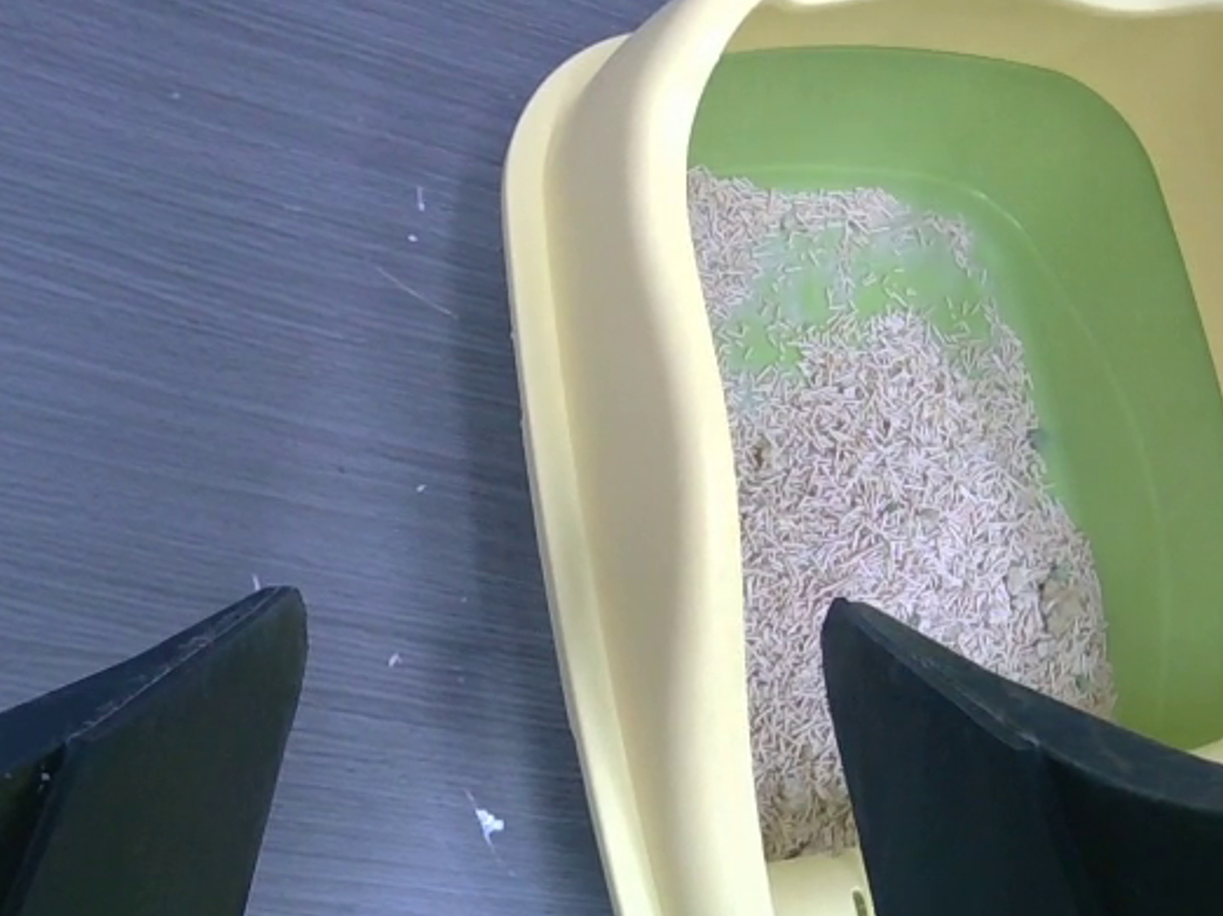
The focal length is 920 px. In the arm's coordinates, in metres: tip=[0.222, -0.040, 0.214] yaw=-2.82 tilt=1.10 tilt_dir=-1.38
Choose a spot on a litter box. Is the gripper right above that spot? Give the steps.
Litter box: at (1102, 118)
Going straight down, the gripper lands at: (430, 656)
Offset right in the image ≈ 0.238 m
Offset up in the image ≈ 0.204 m
Image right, in the arm's axes = (cos(yaw), sin(yaw)) = (cos(-2.82), sin(-2.82)) = (-0.949, -0.316)
Image up, in the arm's axes = (-sin(yaw), cos(yaw)) = (0.316, -0.949)
Move = offset right × image right + offset up × image up = 0.238 × (-0.949, -0.316) + 0.204 × (0.316, -0.949) = (-0.161, -0.269) m
New position = tip + move = (0.222, -0.040) + (-0.161, -0.269) = (0.061, -0.309) m
Length of the move = √((-0.161)² + (-0.269)²) = 0.313 m
Lined up (within 0.02 m)? 0.313 ≥ 0.02, so no
